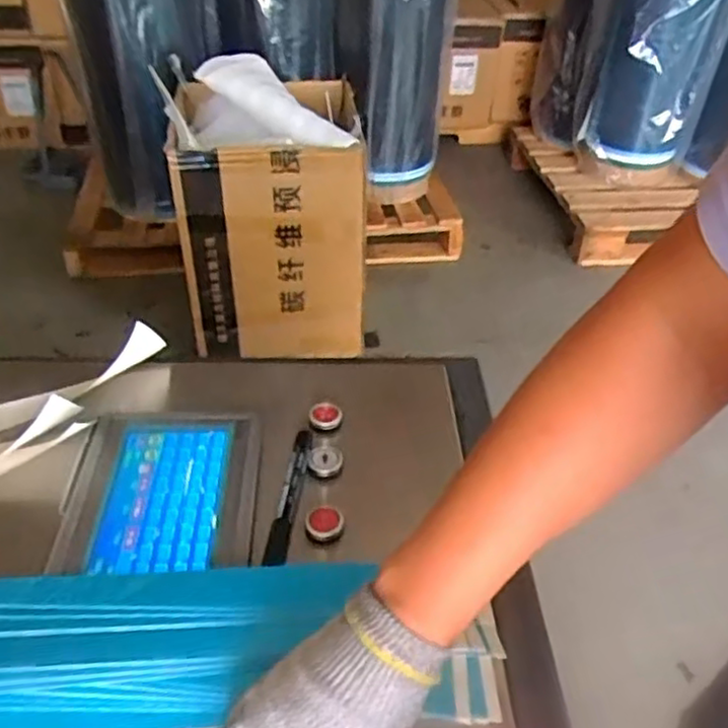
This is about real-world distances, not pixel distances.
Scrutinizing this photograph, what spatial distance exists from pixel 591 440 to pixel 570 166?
8.200ft

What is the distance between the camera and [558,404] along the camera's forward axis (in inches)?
14.20

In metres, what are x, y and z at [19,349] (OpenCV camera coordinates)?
(-1.055, -0.046, 2.193)

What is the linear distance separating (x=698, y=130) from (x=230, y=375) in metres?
2.295

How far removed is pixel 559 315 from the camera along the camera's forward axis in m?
2.113

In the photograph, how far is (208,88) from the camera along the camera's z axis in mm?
1781

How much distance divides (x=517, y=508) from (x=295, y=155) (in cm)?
132.0

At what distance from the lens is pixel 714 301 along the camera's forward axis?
31.4cm

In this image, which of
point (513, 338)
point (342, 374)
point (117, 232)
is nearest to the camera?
point (342, 374)

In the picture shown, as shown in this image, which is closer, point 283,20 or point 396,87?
point 283,20

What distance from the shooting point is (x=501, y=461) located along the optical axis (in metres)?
0.372

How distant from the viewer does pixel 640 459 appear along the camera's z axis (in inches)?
14.18

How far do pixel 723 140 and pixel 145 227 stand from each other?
199.5 centimetres

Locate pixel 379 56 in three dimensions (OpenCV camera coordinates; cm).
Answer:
(4.9, -94.4, 215.4)

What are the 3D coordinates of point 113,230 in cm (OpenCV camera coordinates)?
(-80.5, -42.9, 228.2)

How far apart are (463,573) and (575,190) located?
7.684 feet

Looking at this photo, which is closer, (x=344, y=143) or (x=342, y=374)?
(x=342, y=374)

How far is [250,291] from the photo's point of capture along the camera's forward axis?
176.1 cm

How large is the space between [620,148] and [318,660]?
244.6 centimetres

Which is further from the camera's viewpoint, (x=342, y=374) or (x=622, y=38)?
(x=622, y=38)

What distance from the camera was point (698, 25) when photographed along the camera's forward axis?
7.383 feet

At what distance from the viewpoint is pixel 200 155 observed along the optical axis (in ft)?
5.147

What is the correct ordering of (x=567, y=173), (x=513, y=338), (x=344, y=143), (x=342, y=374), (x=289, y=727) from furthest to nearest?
(x=567, y=173) → (x=513, y=338) → (x=344, y=143) → (x=342, y=374) → (x=289, y=727)
